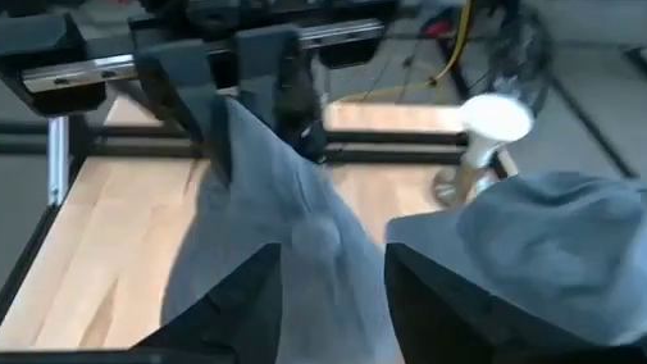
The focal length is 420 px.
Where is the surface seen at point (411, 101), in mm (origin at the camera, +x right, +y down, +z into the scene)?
(511, -466, 2456)

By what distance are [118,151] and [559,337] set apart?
769 millimetres

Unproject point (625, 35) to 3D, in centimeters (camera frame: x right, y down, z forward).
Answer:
(230.7, -112.2, 329.3)

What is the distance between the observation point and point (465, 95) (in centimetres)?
251.7

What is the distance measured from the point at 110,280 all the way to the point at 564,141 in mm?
2407

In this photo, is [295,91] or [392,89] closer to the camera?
[295,91]

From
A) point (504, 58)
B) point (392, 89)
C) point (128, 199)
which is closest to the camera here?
point (128, 199)

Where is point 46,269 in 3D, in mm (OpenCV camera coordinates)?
(-383, 121, 546)

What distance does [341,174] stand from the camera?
73.3 cm

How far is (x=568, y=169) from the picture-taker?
7.056 feet

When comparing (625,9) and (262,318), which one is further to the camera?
(625,9)

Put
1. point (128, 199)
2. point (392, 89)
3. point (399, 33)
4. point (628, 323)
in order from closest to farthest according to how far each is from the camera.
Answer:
point (628, 323) < point (128, 199) < point (392, 89) < point (399, 33)

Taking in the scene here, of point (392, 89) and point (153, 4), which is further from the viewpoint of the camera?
point (392, 89)

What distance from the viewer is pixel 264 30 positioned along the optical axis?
0.184 metres

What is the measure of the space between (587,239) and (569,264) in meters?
0.030

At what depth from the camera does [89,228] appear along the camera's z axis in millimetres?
602

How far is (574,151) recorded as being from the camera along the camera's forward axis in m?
2.257

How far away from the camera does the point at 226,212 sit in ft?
0.529

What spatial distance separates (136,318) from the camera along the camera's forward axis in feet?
1.674

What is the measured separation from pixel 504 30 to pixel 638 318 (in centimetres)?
210.5

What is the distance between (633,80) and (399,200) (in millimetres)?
2975

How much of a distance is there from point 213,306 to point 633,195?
1.371 ft

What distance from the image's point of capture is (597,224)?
0.376 metres
